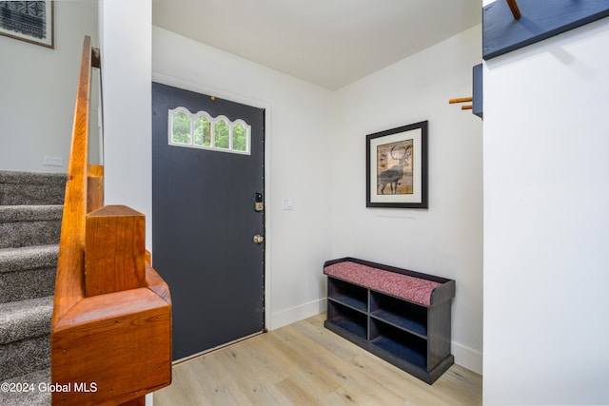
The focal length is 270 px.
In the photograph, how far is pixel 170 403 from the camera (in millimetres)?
1611

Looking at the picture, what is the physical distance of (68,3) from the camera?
249cm

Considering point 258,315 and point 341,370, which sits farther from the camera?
point 258,315

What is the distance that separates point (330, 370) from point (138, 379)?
6.26 ft

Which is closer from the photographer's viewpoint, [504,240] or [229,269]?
[504,240]

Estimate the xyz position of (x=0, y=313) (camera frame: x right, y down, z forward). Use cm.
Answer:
(-109, 39, 96)

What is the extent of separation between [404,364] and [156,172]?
2.23 m

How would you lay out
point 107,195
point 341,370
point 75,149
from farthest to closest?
point 341,370
point 107,195
point 75,149

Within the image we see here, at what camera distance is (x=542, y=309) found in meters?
0.79

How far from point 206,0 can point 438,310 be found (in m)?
2.56

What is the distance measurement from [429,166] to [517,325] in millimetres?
1550

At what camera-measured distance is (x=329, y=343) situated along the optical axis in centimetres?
226

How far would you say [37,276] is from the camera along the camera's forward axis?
3.69ft

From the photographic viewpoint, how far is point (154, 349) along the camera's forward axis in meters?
0.33

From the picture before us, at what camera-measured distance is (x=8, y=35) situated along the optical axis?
223cm

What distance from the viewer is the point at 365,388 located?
174 centimetres

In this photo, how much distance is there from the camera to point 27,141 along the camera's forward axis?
230 centimetres

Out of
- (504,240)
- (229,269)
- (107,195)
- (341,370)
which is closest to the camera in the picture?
(504,240)

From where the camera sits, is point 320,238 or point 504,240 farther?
point 320,238

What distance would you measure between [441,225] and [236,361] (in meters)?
1.88

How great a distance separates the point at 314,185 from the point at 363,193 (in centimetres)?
52

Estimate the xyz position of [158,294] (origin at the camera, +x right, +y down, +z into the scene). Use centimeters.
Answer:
(-20, 13, 37)

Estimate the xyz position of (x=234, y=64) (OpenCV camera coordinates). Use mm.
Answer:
(-604, -1199, 2324)
